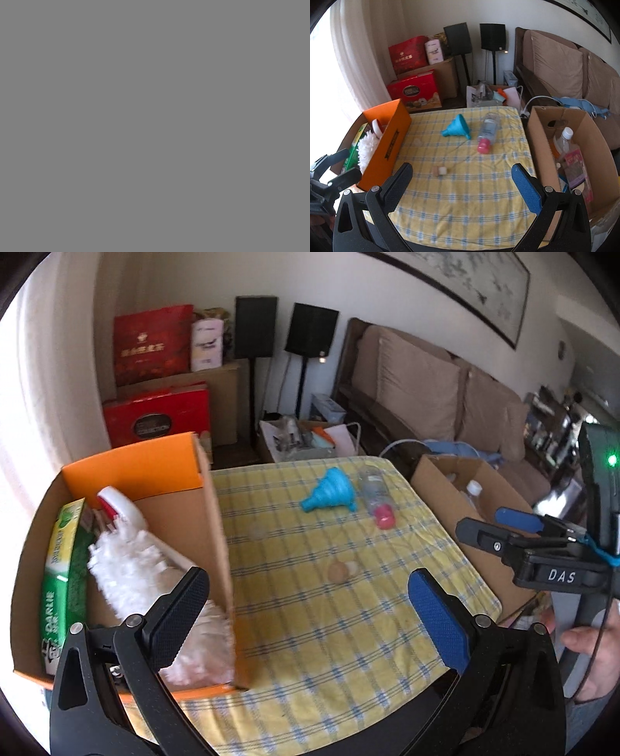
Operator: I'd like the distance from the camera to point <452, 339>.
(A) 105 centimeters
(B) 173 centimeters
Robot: A
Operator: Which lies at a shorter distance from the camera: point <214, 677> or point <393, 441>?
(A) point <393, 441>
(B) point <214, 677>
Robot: B
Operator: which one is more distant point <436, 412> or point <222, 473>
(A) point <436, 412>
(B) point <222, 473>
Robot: A
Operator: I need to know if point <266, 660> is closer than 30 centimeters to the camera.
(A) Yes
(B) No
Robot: A
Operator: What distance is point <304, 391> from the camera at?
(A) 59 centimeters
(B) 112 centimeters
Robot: B
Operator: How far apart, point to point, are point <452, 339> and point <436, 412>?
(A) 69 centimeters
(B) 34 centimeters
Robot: A
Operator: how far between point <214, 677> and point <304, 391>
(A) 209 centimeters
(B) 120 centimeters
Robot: B
